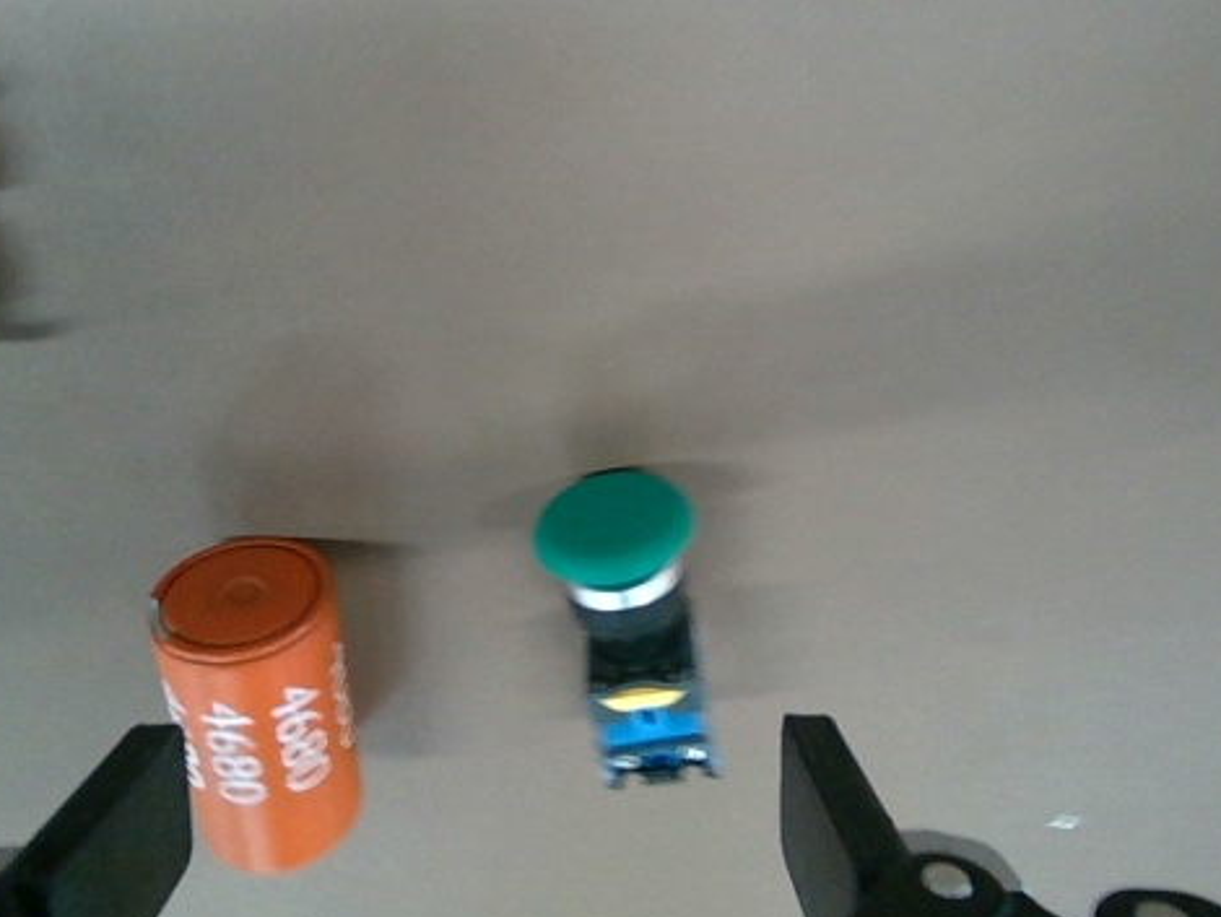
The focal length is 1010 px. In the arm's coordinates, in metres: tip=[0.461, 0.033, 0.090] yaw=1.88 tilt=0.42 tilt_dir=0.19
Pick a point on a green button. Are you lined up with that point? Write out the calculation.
Green button: pixel (616, 526)
Going straight down, the gripper lands at: (530, 422)
Error right in the image ≈ 0.022 m
Error up in the image ≈ -0.014 m
Image right, in the arm's axes = (cos(yaw), sin(yaw)) = (cos(1.88), sin(1.88)) = (-0.304, 0.953)
Image up, in the arm's axes = (-sin(yaw), cos(yaw)) = (-0.953, -0.304)
Move = error right · image right + error up · image up = 0.022 · (-0.304, 0.953) + (-0.014) · (-0.953, -0.304) = (0.007, 0.025) m
Target = tip + move = (0.461, 0.033) + (0.007, 0.025) = (0.468, 0.058) m
Distance to move = √(0.007² + 0.025²) = 0.026 m
Lined up (within 0.02 m)? 0.026 ≥ 0.02, so no
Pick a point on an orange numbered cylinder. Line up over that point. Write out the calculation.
Orange numbered cylinder: pixel (248, 635)
Going straight down, the gripper lands at: (530, 422)
Error right in the image ≈ -0.066 m
Error up in the image ≈ -0.038 m
Image right, in the arm's axes = (cos(yaw), sin(yaw)) = (cos(1.88), sin(1.88)) = (-0.304, 0.953)
Image up, in the arm's axes = (-sin(yaw), cos(yaw)) = (-0.953, -0.304)
Move = error right · image right + error up · image up = -0.066 · (-0.304, 0.953) + (-0.038) · (-0.953, -0.304) = (0.056, -0.051) m
Target = tip + move = (0.461, 0.033) + (0.056, -0.051) = (0.517, -0.018) m
Distance to move = √(0.056² + (-0.051)²) = 0.076 m
Lined up before moving (within 0.02 m)? 0.076 ≥ 0.02, so no
